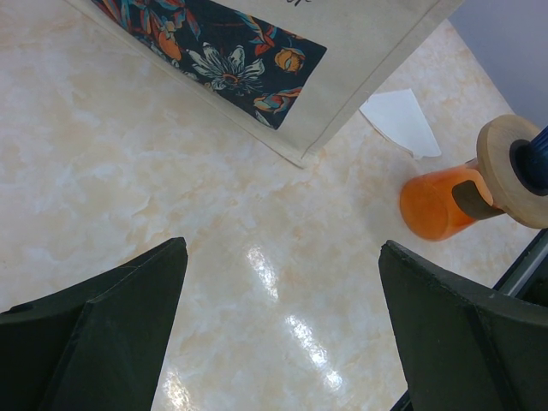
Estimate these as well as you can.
1. From this vantage point, how far off is the spot at pixel 267,96?
~12.5 in
2. From this vantage point, how far off is the spot at pixel 415,20?
~8.9 in
3. From this vantage point, how far off is the white coffee filter at 401,120?
~19.2 in
4. From this vantage point, how far off is the spot at pixel 103,34?
~14.0 in
